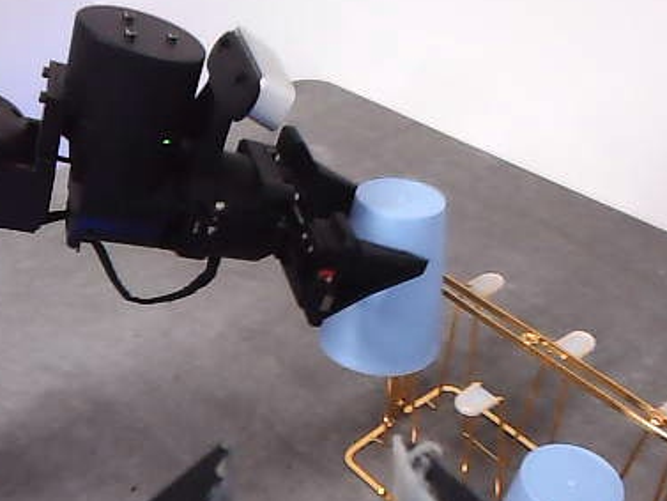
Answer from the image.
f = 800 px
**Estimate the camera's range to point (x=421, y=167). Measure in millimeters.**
Close to 995 mm.

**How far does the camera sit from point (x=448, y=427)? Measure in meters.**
Looks like 0.655 m.

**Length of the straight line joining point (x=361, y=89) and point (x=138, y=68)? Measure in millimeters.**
Somewhere around 808 mm.

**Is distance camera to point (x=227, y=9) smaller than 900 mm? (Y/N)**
N

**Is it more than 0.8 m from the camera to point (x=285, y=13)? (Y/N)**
Y

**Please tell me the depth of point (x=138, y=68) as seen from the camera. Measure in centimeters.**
36.5 cm, roughly.

